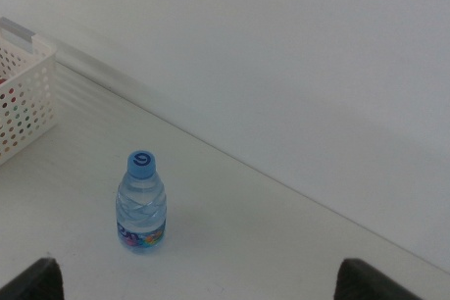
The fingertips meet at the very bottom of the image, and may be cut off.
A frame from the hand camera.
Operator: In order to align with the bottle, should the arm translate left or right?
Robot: My answer: left.
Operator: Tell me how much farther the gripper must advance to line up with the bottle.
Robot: 37.3cm from the fingertips.
